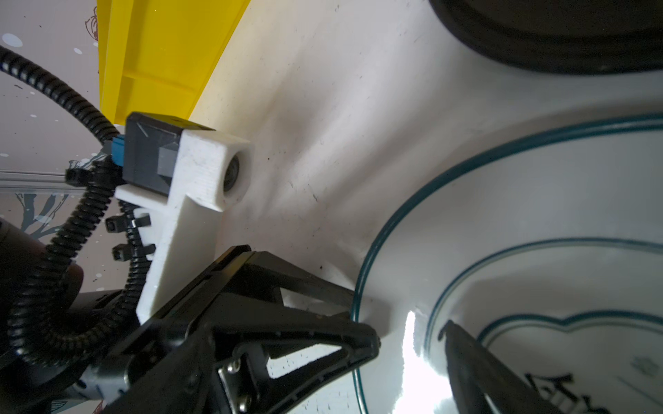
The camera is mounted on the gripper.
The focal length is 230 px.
Tell me how far it is between the surface at 152,298 and the surface at 392,399. A rough figure will do. Don't use digits.
Answer: five inches
For this image, determine the depth of the surface at 205,280. A rough figure will do. Don't use digits.
Answer: five inches
What distance is the surface at 489,184 from the camera at? A rough figure will do. Don't use digits.
Answer: four inches
The surface at 152,298 is how far from the camera? A rough figure will do. Don't use digits.
Answer: four inches
quick check: the surface at 392,399 or the surface at 535,400 closer to cam?
Answer: the surface at 535,400
What's the distance from my viewpoint to the surface at 402,397? A rough figure will do. Don't use digits.
Answer: five inches
Please report the distance between the lens and the surface at 108,136. A rough figure will do. Don't use digits.
Answer: five inches
How long would a straight line from the surface at 402,397 to the surface at 489,184 be? A rough figure will do. Don't use digits.
Answer: four inches
